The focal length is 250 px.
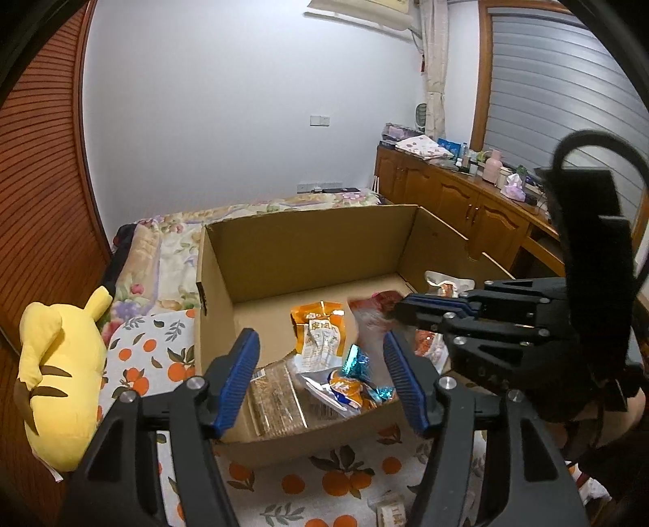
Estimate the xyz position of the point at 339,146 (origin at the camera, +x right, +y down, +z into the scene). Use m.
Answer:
(0.150, -1.078, 1.999)

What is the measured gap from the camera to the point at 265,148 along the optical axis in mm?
1778

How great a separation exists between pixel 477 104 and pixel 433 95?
0.388 metres

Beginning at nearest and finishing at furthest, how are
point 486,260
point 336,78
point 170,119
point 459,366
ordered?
point 459,366 → point 486,260 → point 170,119 → point 336,78

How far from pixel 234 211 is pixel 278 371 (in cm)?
116.4

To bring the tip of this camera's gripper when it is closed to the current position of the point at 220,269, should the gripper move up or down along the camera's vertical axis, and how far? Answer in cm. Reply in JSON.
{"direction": "up", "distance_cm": 3.4}

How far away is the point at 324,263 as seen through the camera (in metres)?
0.353

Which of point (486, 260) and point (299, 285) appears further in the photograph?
point (299, 285)

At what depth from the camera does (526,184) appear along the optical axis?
3.917ft

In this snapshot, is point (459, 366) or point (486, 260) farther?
point (486, 260)

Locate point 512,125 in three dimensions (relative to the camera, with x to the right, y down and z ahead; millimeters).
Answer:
(1392, -1056, 1192)

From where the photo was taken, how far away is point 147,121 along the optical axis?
1244mm

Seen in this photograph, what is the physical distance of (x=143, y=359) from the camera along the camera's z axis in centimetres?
23.9

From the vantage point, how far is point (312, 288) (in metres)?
0.370

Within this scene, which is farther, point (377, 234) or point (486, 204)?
point (486, 204)

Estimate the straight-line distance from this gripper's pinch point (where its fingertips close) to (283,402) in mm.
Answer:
115

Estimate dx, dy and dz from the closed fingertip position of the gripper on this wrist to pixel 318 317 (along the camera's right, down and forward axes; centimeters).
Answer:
(-0.5, 2.5, 17.9)

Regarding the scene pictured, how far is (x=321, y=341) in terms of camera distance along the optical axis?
0.906 feet

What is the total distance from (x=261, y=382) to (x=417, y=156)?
1847 mm

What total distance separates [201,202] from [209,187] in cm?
14.2

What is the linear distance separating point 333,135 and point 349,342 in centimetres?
203.8

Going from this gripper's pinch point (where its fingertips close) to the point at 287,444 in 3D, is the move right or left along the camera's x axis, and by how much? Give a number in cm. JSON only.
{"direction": "left", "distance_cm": 1.9}

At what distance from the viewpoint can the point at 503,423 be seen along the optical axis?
52mm

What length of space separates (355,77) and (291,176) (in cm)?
106.3

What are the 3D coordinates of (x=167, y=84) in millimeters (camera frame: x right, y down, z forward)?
(-1112, -1328, 1144)

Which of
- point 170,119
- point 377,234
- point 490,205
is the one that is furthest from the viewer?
point 170,119

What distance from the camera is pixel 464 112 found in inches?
58.81
